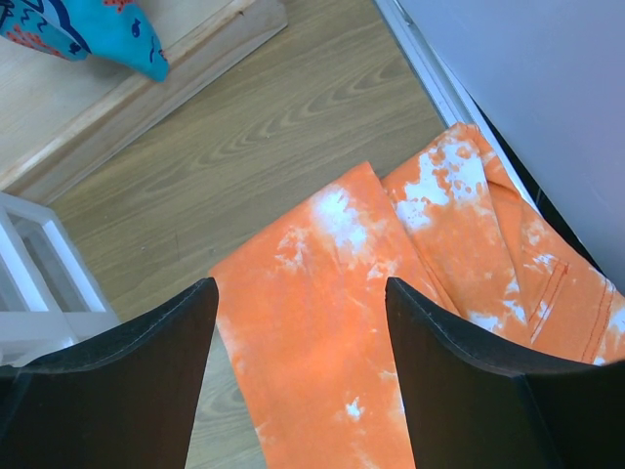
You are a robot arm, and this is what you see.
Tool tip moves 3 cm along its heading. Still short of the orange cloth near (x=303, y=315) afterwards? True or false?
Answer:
true
